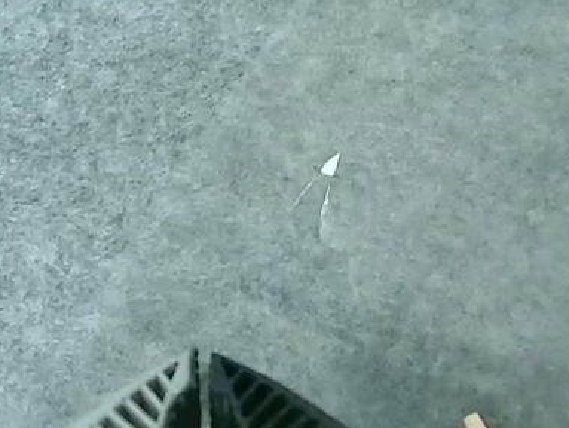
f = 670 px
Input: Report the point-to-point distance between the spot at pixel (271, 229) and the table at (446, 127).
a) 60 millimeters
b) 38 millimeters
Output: a
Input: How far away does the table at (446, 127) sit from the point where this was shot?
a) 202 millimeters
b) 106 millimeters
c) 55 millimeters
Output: a
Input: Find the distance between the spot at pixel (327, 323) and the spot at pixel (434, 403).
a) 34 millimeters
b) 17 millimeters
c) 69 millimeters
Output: a
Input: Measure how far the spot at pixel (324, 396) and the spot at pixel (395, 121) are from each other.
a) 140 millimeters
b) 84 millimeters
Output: b
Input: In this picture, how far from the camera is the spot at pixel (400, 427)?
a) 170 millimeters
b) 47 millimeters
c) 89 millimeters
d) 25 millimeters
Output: a
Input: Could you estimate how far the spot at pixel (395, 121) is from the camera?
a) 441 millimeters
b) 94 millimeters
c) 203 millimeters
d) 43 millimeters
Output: c
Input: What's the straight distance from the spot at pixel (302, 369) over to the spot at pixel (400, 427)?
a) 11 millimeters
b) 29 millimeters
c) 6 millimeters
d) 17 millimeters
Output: b
